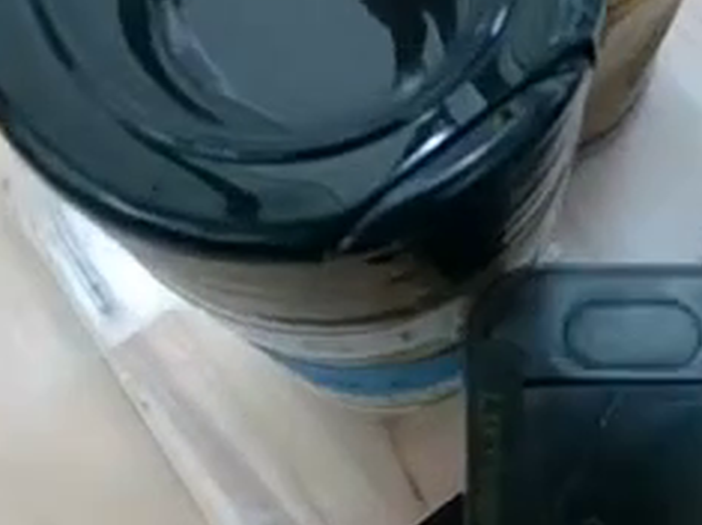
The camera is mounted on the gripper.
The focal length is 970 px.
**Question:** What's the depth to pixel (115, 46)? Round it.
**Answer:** ~7 cm

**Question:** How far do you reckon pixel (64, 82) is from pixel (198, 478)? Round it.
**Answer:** ~11 cm

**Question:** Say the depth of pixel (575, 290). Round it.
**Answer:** ~8 cm

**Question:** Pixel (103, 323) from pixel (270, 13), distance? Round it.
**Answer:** ~12 cm

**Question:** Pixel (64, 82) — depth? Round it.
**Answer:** ~7 cm

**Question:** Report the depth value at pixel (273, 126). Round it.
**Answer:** ~7 cm

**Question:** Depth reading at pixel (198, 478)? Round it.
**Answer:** ~17 cm

